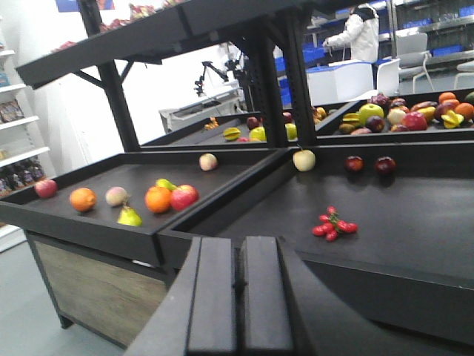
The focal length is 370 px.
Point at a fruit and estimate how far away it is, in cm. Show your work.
Pixel: (83, 199)
Opposite edges: (74, 190), (92, 208)
Size in the image = √((92 - 74)² + (208 - 190)²) = 25 px
Physical size ≈ 9.6 cm
Depth = focal length · physical size / size in the image = 370 · 9.6 / 25 = 142.1 cm
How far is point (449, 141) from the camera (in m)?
1.212
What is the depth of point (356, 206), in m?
0.990
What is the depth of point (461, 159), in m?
1.113
